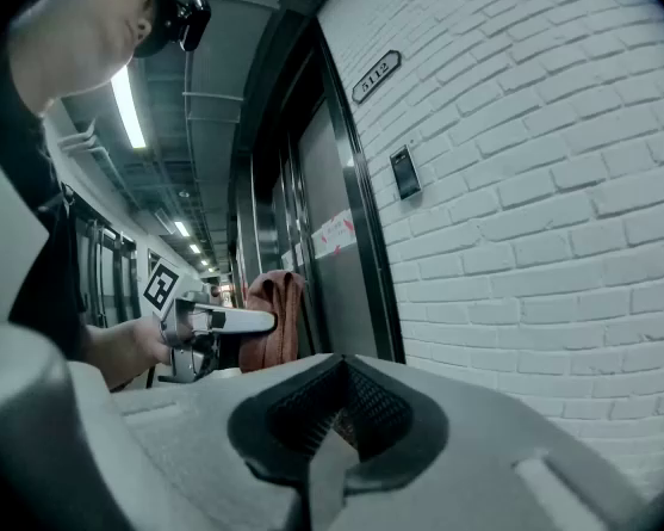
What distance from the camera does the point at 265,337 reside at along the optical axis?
211mm

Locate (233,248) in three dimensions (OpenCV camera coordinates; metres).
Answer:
(-2.511, -0.414, 4.283)

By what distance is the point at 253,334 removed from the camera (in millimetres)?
214

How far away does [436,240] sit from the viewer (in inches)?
17.02

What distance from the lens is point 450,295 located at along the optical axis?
0.416m

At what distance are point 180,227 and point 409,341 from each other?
5.148 meters

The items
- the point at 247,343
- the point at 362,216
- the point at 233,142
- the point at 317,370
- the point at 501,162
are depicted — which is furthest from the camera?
the point at 233,142

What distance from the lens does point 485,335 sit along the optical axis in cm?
33.6

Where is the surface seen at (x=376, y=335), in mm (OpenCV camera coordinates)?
(157, 255, 614)

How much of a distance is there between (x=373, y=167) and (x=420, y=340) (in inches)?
23.89

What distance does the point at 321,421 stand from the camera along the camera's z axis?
0.275 feet

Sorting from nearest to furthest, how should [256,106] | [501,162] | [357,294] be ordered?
[501,162] → [357,294] → [256,106]

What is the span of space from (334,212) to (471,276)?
2.978 ft

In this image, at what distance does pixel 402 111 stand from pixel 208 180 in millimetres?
3069

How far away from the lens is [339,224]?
110.2cm

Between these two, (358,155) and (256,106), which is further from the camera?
(256,106)

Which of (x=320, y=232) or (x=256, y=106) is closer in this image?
(x=320, y=232)

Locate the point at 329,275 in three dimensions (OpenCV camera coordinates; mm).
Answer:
(-17, 68, 1266)

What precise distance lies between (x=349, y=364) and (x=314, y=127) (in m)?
1.635

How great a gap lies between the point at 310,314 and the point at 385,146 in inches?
50.92

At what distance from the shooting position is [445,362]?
0.431m

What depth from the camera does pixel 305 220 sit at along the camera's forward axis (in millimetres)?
1460

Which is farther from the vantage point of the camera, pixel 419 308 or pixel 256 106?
pixel 256 106
